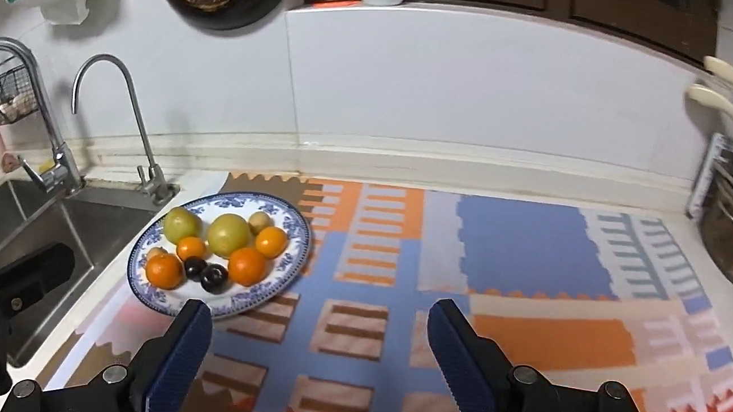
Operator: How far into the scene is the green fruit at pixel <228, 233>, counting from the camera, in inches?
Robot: The camera is 14.2 inches from the green fruit at pixel <228, 233>.
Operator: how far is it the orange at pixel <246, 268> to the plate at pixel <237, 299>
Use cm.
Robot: Straight line: 3.1 centimetres.
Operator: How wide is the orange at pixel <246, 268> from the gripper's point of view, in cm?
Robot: Somewhere near 3.9 centimetres.
